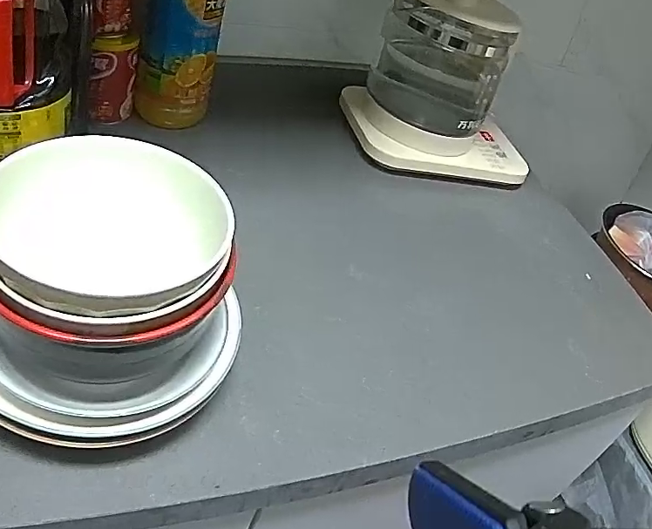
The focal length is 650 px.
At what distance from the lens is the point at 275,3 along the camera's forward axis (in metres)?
0.715

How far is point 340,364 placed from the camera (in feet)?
1.615

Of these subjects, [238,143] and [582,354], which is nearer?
[582,354]

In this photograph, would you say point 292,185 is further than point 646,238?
No

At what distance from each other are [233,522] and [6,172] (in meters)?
0.292

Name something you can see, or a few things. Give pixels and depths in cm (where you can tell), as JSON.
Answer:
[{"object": "orange juice bottle", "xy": [189, 10], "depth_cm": 58.4}, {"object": "grey countertop", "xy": [381, 324], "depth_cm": 53.6}, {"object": "red-rimmed bowl", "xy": [102, 324], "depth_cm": 31.8}, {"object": "glass kettle", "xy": [446, 63]}, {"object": "white bowl", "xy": [104, 220], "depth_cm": 38.6}]

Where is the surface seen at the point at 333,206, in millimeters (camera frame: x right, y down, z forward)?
(8, -56, 642)

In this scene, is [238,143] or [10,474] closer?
[10,474]

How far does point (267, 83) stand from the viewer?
0.766m

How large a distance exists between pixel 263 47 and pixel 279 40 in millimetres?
21

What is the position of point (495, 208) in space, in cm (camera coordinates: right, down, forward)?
(19.6, -6.5, 73.3)

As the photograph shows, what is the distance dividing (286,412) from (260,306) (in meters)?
0.101

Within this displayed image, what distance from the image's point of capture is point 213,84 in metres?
0.734

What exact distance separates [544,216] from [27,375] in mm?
610

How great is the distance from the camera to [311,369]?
1.574 ft

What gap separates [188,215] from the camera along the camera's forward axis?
1.287ft

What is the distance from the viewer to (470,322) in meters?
0.572

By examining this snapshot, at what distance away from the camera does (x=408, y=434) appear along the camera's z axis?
461mm
